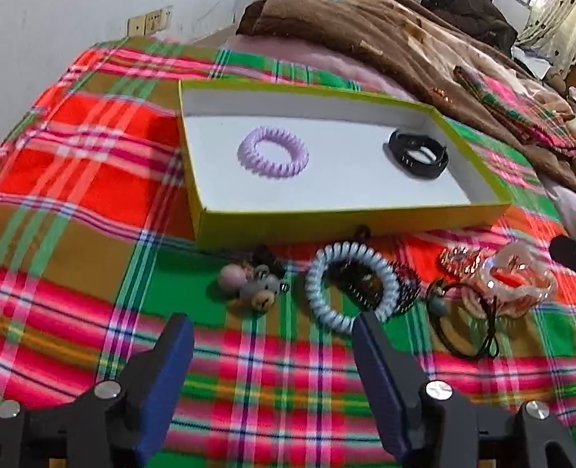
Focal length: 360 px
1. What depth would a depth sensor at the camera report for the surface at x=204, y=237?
7.4 inches.
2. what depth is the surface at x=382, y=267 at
8.0 inches.
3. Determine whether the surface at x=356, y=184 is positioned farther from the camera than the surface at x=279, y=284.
Yes.
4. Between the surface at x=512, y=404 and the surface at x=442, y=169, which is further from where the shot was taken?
The surface at x=442, y=169.
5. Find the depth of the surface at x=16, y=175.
7.4 inches.
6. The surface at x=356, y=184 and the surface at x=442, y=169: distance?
4.1 inches.
